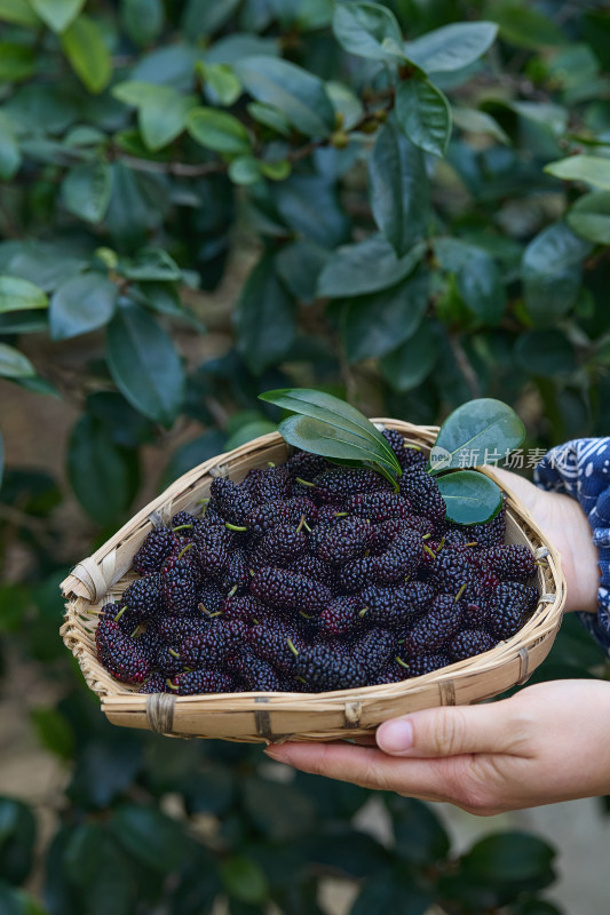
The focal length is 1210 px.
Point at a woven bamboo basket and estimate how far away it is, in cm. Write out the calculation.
Position in the image: (294, 707)
Edges: (64, 628), (552, 638)
Size in pixels = √((552 − 64)² + (638 − 628)²) = 488 px
Real size ≈ 20.7 cm
Depth = focal length × real size / size in pixels = 1210 × 20.7 / 488 = 51.3 cm
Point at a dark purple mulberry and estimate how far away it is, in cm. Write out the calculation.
Position in the image: (290, 590)
Edges: (252, 580), (331, 599)
Size in pixels = √((331 − 252)² + (599 − 580)²) = 81 px
Real size ≈ 3.6 cm
Depth = focal length × real size / size in pixels = 1210 × 3.6 / 81 = 53.8 cm
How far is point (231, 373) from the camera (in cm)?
79.5
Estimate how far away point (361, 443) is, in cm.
57.3
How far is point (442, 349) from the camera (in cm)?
77.1
